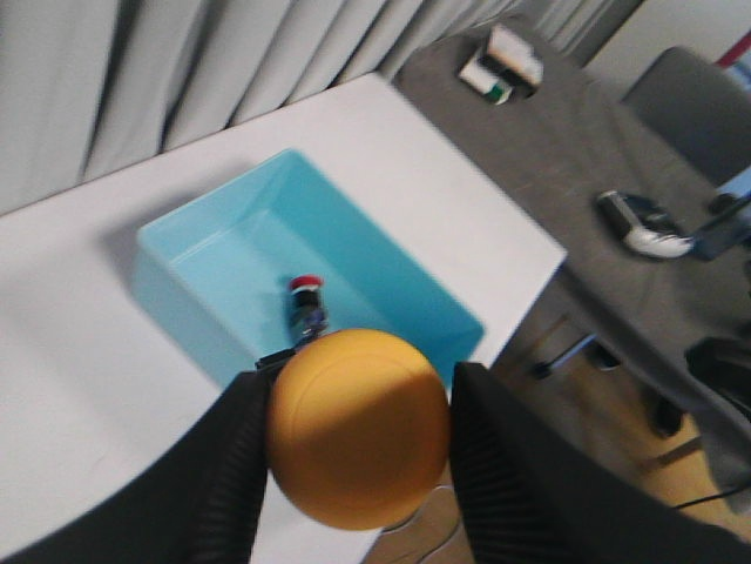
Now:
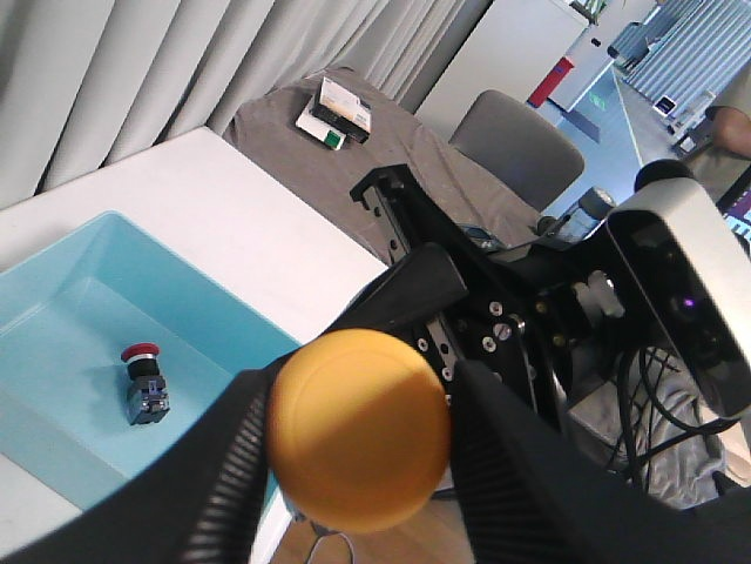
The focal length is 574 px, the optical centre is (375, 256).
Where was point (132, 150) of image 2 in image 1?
[308, 93]
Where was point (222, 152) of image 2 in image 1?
[389, 98]
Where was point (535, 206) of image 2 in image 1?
[713, 180]
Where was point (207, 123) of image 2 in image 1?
[377, 69]
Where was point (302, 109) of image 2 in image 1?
[467, 60]
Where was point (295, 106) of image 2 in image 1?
[460, 56]
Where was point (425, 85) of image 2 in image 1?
[599, 38]
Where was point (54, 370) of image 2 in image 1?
[234, 290]
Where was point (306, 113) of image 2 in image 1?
[472, 63]
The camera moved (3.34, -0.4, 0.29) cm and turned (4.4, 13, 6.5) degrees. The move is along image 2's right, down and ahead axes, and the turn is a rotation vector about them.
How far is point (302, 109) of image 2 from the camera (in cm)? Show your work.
Match in image 1: (467, 60)
Lens distortion: small
With the camera's turn undone = (467, 60) rotated by (-4.4, -13, -6.5) degrees = (316, 108)
Disparity in x = 316 - 302 = 14 px
Pixels from centre = 316 - 375 = -59 px
Depth = (focal length * move right - pixels from centre * move ahead) / disparity = (574 * 3.34 - (-59) * 0.29) / 14 = (1917.16 - (-17.11)) / 14 = 1934.27 / 14 = 138.2 cm
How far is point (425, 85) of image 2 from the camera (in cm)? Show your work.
Match in image 1: (599, 38)
Lens distortion: small
With the camera's turn undone = (599, 38) rotated by (-4.4, -13, -6.5) degrees = (434, 82)
Disparity in x = 434 - 425 = 9 px, too small to triangulate
Depth by eye ≈ 256.5 cm
